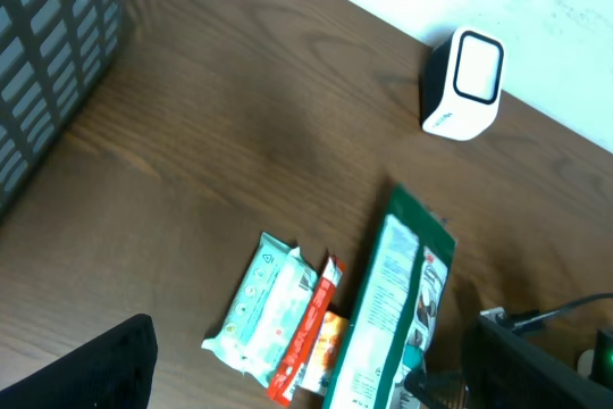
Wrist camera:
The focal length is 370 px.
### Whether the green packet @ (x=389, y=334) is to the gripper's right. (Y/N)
Y.

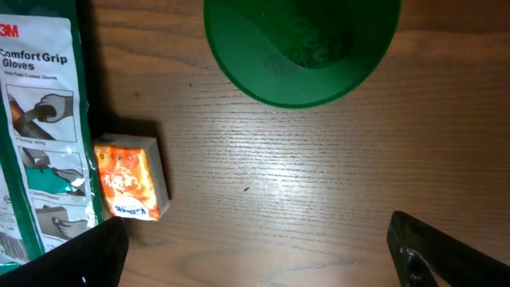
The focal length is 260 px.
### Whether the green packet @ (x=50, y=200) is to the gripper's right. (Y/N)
N.

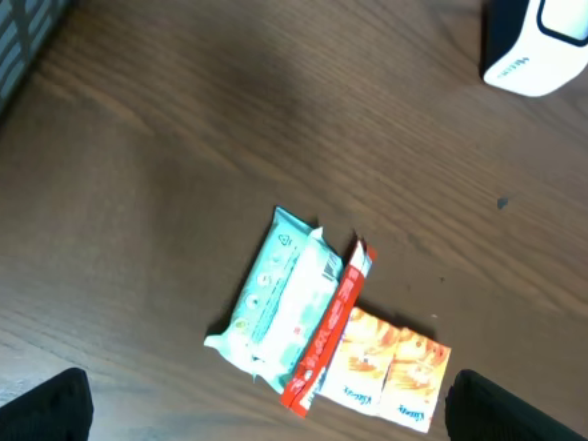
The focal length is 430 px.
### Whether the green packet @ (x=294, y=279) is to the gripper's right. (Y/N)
Y.

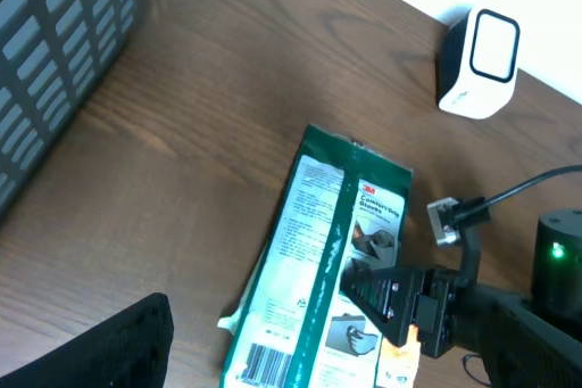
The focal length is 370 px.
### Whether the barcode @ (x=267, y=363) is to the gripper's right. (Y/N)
N.

